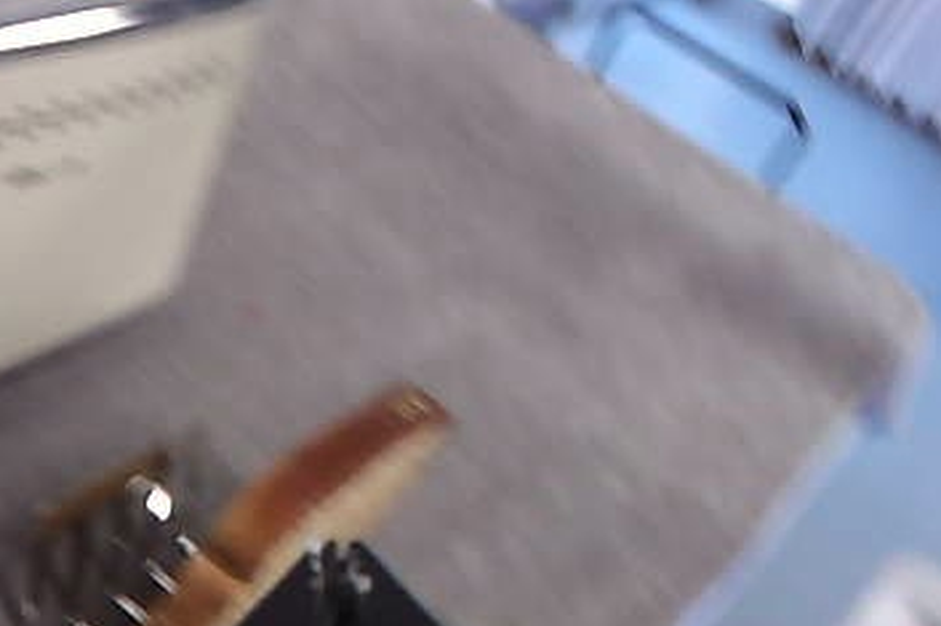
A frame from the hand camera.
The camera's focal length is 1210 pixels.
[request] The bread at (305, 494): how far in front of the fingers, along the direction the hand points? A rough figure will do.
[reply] 17 cm
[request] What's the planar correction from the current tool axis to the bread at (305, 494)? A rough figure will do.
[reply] 1 cm to the left, then 8 cm down
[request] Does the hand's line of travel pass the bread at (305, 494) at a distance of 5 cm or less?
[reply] No
